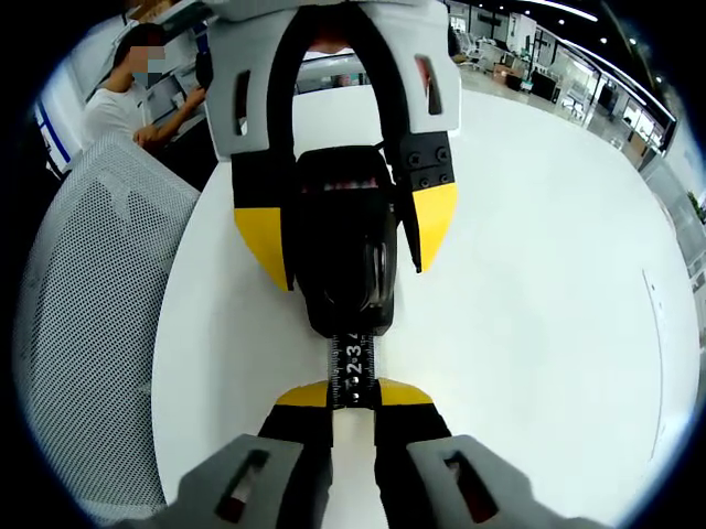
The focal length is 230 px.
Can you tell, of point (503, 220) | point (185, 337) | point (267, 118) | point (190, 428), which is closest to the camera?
point (267, 118)

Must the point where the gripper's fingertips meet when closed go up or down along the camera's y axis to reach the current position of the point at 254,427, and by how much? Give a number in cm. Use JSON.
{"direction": "down", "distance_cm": 3.6}

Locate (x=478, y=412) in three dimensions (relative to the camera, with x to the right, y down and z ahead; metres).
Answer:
(0.072, 0.084, 0.108)

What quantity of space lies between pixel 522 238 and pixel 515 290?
0.171ft

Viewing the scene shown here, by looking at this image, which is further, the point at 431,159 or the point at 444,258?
the point at 444,258

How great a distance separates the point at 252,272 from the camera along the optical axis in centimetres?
16.4

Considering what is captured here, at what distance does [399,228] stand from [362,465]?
0.537ft

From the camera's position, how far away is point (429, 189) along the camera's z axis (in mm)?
86

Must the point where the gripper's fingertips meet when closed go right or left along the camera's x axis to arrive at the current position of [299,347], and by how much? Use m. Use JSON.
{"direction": "left", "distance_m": 0.040}

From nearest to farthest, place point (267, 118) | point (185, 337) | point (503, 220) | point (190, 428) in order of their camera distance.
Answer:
point (267, 118), point (190, 428), point (185, 337), point (503, 220)

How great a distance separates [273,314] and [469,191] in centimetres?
19.2

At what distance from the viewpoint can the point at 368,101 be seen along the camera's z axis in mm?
290

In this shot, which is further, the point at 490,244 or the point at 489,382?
the point at 490,244

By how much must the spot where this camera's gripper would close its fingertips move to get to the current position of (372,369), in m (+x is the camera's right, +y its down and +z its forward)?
(0.004, -0.010, -0.009)

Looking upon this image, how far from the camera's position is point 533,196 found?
0.182 m

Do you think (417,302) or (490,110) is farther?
(490,110)

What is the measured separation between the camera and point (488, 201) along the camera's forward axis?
180 mm

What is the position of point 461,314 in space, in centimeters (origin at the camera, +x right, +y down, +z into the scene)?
(6.7, 2.7, 13.8)

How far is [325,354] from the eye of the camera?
5.26 inches

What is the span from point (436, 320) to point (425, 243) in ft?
0.192

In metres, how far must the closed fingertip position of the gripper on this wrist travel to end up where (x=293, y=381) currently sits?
0.043

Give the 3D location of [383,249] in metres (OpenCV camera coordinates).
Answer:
(0.010, -0.009, 0.086)

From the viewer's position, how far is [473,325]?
5.25 inches

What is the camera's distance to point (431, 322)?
0.137 m

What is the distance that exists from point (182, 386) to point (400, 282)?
0.597 ft

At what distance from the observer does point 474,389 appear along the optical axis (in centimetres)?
11.5

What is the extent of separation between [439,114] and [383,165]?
33mm
